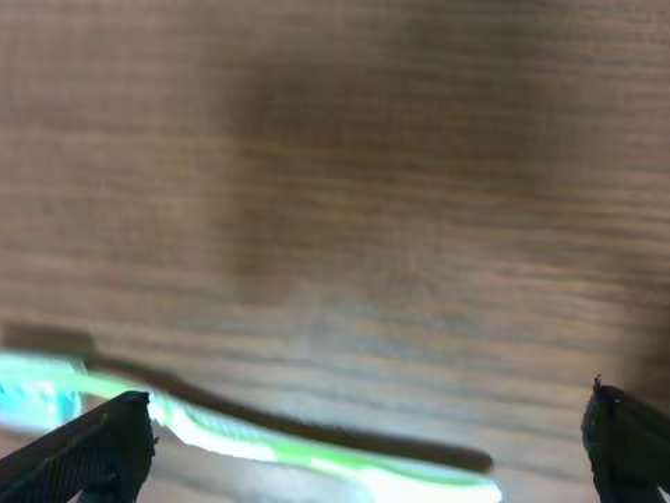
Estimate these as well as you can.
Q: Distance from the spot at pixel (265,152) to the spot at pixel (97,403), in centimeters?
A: 11.2 cm
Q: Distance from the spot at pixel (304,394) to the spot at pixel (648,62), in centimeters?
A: 17.2 cm
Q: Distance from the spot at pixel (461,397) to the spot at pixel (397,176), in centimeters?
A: 8.4 cm
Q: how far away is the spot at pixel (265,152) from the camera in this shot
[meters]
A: 0.165 m
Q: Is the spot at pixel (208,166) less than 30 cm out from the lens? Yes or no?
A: yes
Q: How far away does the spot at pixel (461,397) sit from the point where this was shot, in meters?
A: 0.165 m
